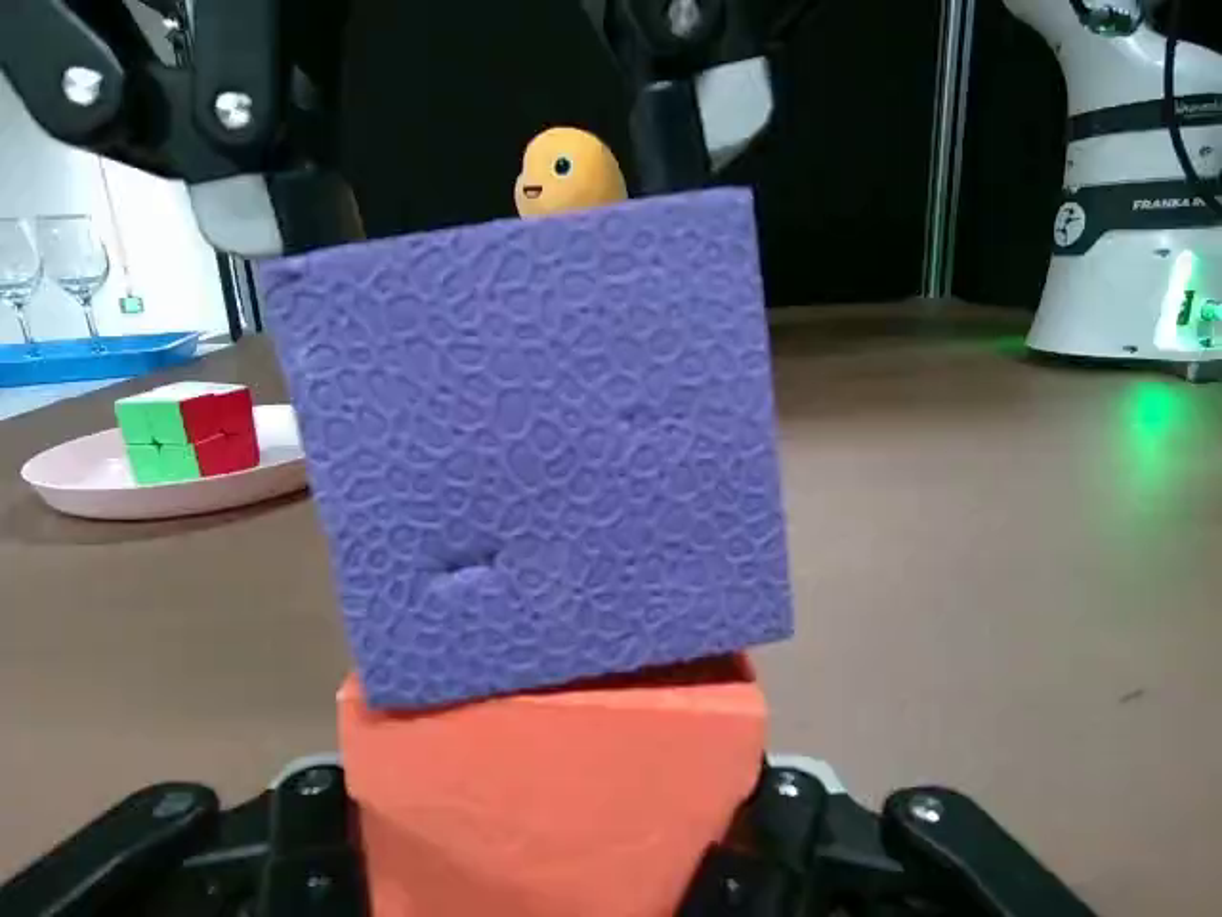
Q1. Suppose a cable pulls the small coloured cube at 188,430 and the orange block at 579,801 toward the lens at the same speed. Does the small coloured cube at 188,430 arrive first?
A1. no

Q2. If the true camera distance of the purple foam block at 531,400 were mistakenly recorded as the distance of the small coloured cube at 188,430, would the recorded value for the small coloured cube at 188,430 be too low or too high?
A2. too low

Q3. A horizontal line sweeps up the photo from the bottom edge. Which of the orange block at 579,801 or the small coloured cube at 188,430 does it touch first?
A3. the orange block

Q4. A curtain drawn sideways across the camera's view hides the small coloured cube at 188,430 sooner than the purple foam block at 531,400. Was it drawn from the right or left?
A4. left

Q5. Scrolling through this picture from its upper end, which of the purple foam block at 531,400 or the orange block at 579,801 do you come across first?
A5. the purple foam block

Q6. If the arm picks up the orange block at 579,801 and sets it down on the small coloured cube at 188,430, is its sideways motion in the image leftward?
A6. yes

